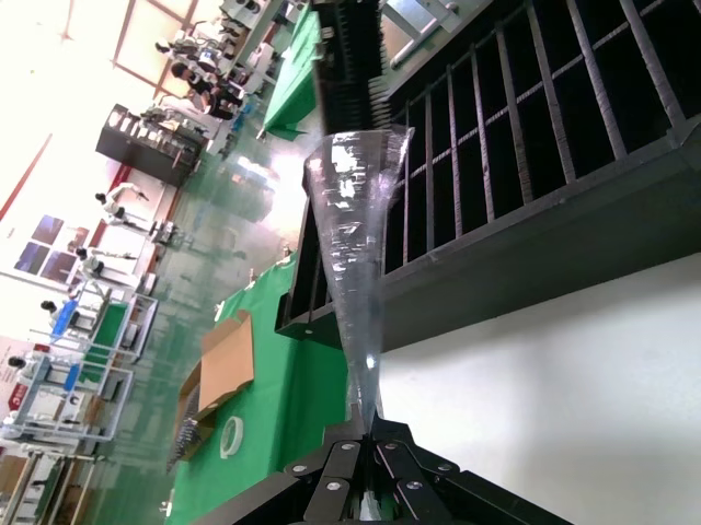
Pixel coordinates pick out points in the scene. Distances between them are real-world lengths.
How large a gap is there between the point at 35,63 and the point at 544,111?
29.337 ft

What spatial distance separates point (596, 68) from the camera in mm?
368

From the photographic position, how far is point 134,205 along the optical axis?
7.55m

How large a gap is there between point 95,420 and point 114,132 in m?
4.63

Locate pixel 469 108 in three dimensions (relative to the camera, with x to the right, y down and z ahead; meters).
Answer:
(0.151, -0.188, 0.530)

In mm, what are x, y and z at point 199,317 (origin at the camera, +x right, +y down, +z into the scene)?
(-1538, 597, 4470)

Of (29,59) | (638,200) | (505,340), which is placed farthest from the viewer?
(29,59)

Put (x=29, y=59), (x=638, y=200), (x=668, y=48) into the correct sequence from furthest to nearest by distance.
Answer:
(x=29, y=59), (x=668, y=48), (x=638, y=200)

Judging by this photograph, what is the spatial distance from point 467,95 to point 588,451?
41.6 cm

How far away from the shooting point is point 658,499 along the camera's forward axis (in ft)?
1.07

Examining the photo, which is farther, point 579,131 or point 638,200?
point 579,131

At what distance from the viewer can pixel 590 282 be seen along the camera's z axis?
1.401ft

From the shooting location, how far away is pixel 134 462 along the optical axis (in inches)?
178.22

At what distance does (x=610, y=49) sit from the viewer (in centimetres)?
39.0

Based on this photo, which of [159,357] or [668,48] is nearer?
[668,48]

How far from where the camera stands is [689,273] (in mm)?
366

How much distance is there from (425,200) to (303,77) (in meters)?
1.40

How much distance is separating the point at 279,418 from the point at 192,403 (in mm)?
443

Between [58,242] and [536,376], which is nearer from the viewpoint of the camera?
[536,376]

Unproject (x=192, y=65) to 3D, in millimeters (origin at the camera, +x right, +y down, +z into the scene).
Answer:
(-1983, -2498, 5445)

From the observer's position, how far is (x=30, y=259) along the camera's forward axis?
21.856 feet

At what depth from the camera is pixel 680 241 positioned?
35.5 centimetres

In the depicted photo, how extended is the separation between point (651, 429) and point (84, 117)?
29.300 feet
